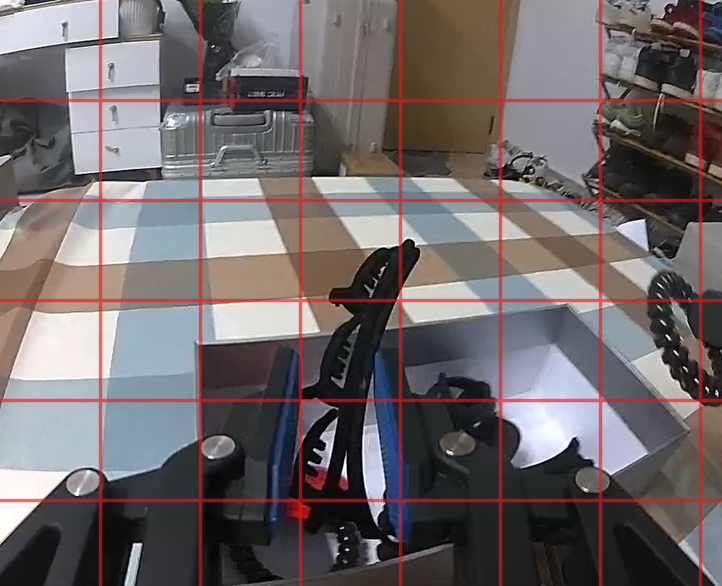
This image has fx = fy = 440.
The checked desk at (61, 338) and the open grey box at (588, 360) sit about 29.8 cm from each other.
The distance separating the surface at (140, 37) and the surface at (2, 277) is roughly 130.0 cm.
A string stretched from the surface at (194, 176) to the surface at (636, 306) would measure 122.7 cm.
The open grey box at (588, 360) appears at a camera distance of 20.2 cm.
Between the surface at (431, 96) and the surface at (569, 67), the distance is 72.8 cm.
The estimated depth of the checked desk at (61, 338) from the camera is 22.8 cm.
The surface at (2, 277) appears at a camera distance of 26.0 cm.
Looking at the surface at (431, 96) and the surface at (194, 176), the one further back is the surface at (431, 96).
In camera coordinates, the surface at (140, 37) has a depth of 115.4 cm.
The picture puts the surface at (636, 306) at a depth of 34.9 cm.
